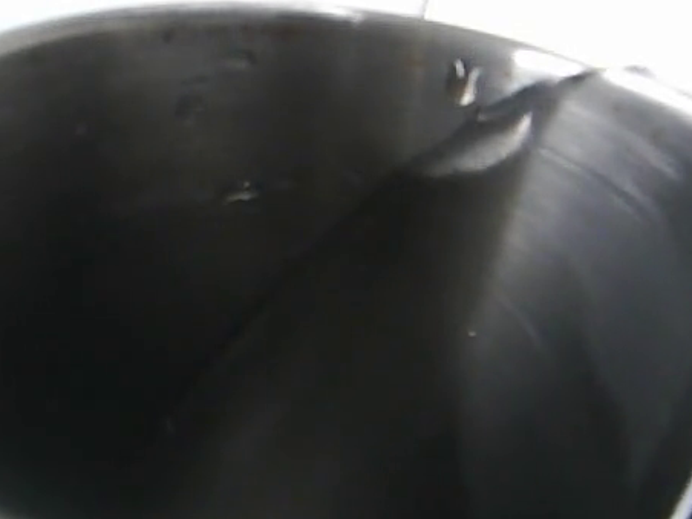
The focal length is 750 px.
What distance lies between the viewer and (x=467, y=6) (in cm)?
59.8

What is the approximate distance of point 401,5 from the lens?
65.6cm

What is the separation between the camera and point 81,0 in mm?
474

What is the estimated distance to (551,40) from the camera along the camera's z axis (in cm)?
48.2
